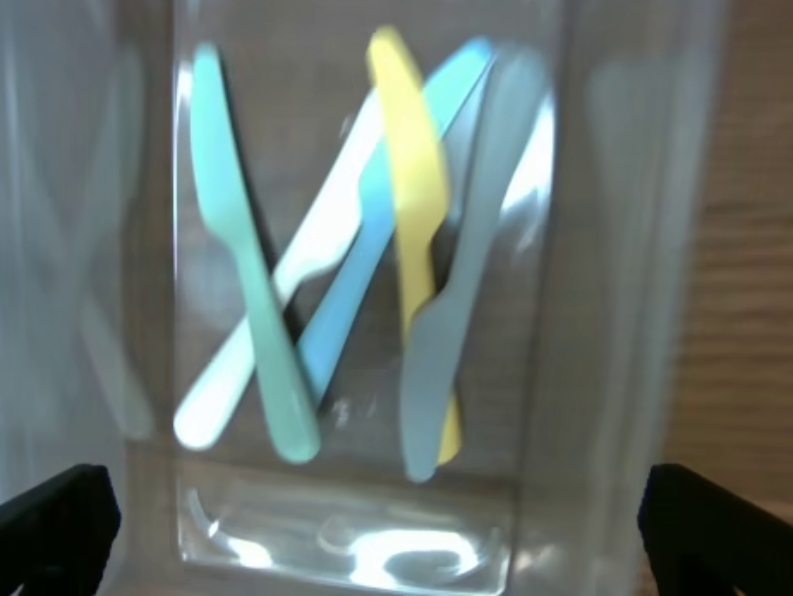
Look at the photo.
Q1. What's the left-right separation from the fingertips to the pale green knife at (217, 172) in millimeters? Roughly is fine.
A1. left 66 mm

Q2. lateral offset of the pale blue utensil at (450, 86) from the gripper fingers in millimeters? Roughly is fine.
A2. right 30 mm

Q3. Teleop check: in the wrist view, should I jog up or down to line up with the pale blue utensil at (450, 86), and how far in millimeters? Roughly is fine.
A3. up 51 mm

Q4. Say whether I should move up or down, in my camera's view, to point at the pale green knife at (217, 172).
A4. up

